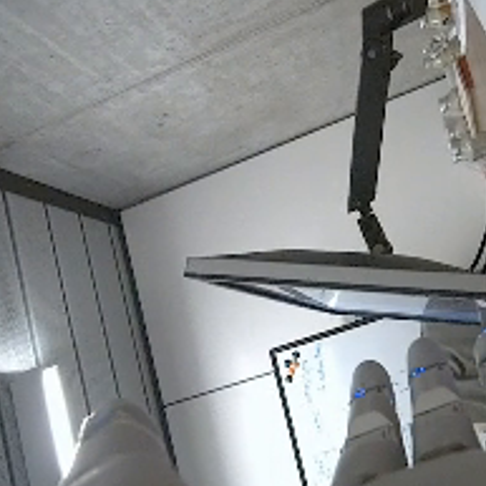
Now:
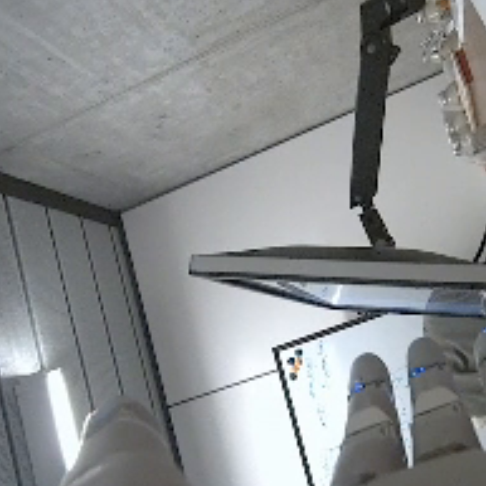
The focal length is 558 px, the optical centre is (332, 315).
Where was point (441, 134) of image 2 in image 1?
[442, 140]
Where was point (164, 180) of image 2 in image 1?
[165, 179]
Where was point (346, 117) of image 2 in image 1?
[347, 120]
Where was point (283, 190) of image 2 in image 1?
[282, 191]
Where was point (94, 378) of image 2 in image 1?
[91, 381]
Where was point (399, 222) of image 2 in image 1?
[396, 229]
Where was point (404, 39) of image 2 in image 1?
[405, 44]
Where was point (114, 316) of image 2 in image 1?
[111, 314]
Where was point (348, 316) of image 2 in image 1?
[346, 319]
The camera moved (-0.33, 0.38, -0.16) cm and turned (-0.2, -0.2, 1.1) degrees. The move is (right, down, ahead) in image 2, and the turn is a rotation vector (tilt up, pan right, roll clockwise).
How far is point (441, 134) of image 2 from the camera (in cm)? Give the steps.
Match in image 1: (442, 140)
Lens distortion: small, but non-square pixels can throw off triangulation
Depth by eye ~ 230.1 cm
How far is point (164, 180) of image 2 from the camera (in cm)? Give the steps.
Match in image 1: (165, 179)
Lens distortion: small, but non-square pixels can throw off triangulation
Depth by eye ~ 245.5 cm
